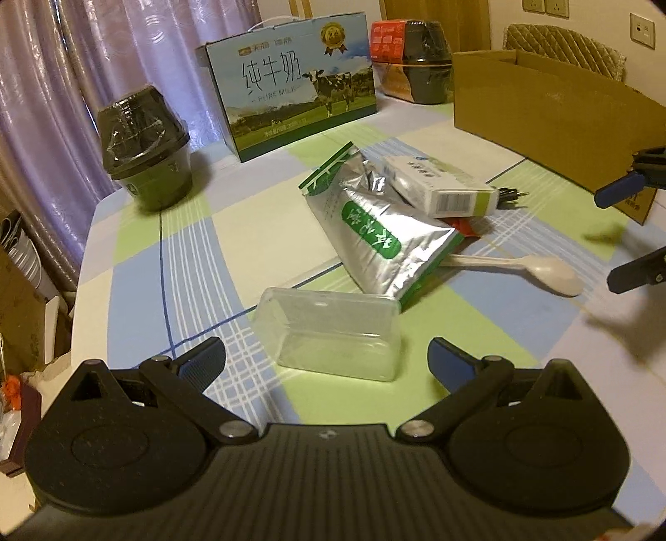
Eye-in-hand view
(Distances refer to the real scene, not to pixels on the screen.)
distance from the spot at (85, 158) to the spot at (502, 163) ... 57 inches
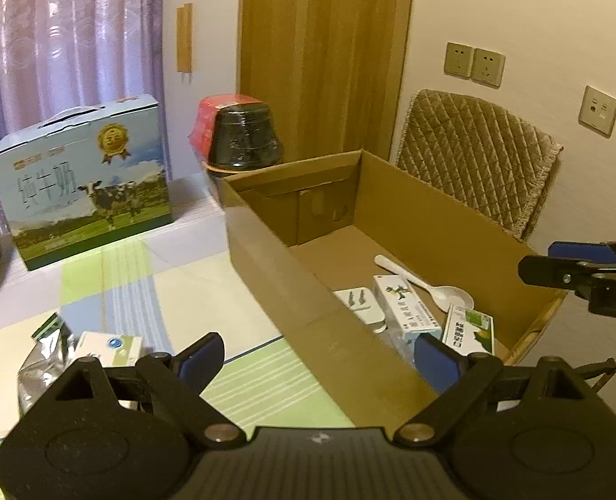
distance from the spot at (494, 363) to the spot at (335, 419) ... 9 inches
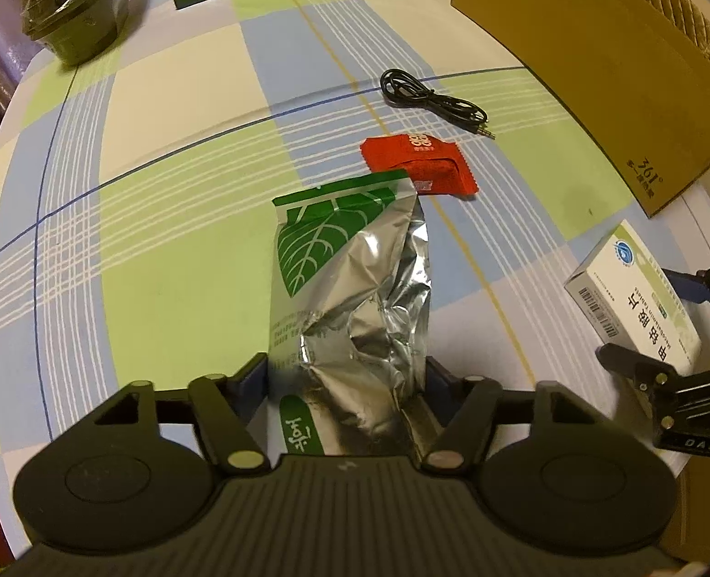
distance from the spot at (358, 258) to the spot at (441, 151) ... 4 inches
